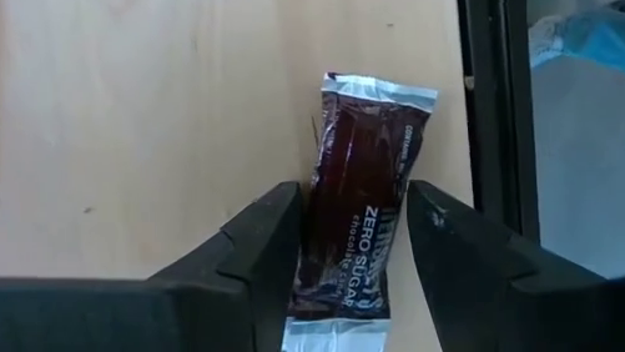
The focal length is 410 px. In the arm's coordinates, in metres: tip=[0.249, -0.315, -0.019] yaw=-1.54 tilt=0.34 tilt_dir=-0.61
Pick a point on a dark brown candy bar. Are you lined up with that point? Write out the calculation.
Dark brown candy bar: pixel (357, 202)
Going straight down, the gripper lands at: (356, 201)
Error right in the image ≈ -0.004 m
Error up in the image ≈ 0.003 m
Image right, in the arm's axes = (cos(yaw), sin(yaw)) = (cos(-1.54), sin(-1.54)) = (0.031, -1.000)
Image up, in the arm's axes = (-sin(yaw), cos(yaw)) = (1.000, 0.031)
Move = error right × image right + error up × image up = -0.004 × (0.031, -1.000) + 0.003 × (1.000, 0.031) = (0.003, 0.004) m
Target = tip + move = (0.249, -0.315) + (0.003, 0.004) = (0.252, -0.311) m
Distance to move = √(0.003² + 0.004²) = 0.005 m
Lined up (within 0.02 m)? 0.005 < 0.02, so yes
